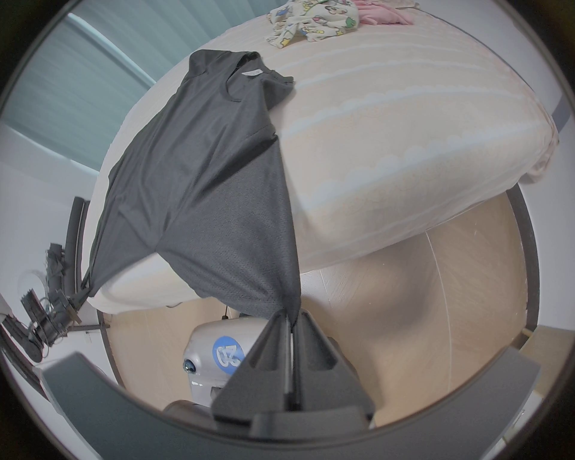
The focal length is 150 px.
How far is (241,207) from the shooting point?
0.428 feet

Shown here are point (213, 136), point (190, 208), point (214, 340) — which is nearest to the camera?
point (190, 208)

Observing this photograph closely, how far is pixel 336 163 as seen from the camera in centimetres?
11.9

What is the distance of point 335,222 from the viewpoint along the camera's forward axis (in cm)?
13.2

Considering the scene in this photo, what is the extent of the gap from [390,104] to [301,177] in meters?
0.127

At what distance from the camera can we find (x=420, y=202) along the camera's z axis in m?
0.120

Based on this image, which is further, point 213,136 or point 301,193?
point 213,136

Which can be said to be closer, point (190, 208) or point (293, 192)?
point (293, 192)

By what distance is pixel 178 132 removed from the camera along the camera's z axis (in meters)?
0.206

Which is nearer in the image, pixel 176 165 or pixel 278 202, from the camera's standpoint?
pixel 278 202

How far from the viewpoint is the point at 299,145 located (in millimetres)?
131

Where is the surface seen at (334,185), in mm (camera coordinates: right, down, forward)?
(38, -36, 119)

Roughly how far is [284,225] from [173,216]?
0.496 feet

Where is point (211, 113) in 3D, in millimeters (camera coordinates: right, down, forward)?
(-114, -176, 186)

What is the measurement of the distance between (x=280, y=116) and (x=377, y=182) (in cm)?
12.1

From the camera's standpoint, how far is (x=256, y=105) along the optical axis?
140mm

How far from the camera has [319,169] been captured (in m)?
0.122

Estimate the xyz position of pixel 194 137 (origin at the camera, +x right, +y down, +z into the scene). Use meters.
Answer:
(-0.136, -0.136, 0.186)

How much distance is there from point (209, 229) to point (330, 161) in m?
0.124

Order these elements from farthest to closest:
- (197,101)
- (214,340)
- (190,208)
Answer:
1. (214,340)
2. (197,101)
3. (190,208)

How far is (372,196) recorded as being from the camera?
0.118 meters

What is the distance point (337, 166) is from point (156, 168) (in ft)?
0.921

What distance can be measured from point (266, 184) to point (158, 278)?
0.208 m
